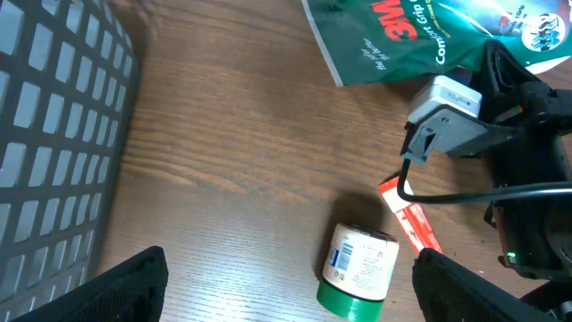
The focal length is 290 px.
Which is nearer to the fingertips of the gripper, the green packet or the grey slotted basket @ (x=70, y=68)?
The grey slotted basket

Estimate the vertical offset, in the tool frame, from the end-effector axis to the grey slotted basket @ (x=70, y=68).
Up 4.2 cm

